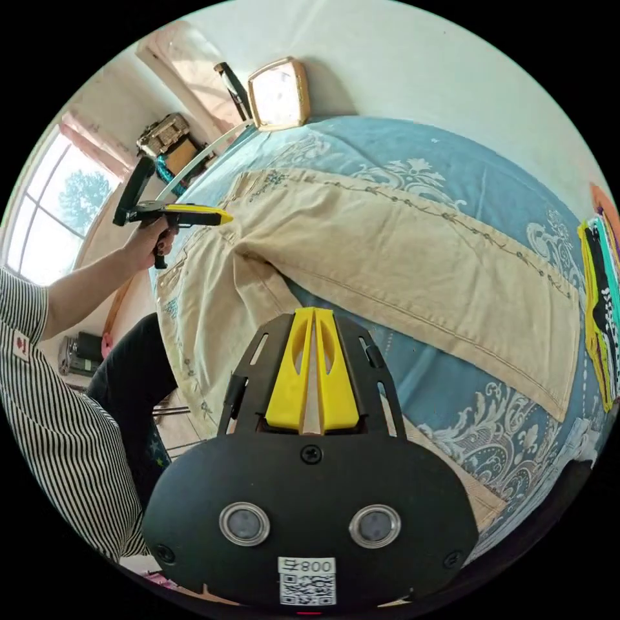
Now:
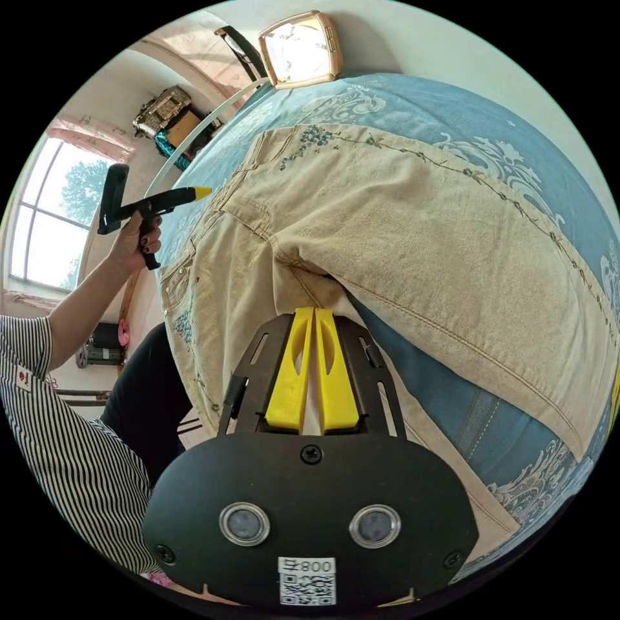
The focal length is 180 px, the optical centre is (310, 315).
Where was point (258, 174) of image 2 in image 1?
[235, 204]
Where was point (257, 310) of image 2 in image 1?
[223, 285]
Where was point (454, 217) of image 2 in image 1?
[349, 220]
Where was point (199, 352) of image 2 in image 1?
[181, 322]
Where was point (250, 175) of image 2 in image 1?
[230, 205]
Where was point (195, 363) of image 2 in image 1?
[177, 330]
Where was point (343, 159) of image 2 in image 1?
[289, 193]
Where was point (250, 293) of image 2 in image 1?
[220, 275]
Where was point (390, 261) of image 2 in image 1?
[295, 247]
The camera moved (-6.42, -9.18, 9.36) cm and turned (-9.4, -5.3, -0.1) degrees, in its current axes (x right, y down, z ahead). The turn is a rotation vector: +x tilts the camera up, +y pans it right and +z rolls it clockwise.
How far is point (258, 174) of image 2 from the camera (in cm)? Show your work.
In image 1: (235, 204)
Lens distortion: too large to triangulate
Estimated depth ≈ 26.9 cm
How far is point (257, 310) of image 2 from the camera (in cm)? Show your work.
In image 1: (223, 285)
Lens distortion: too large to triangulate
Estimated depth ≈ 18.8 cm
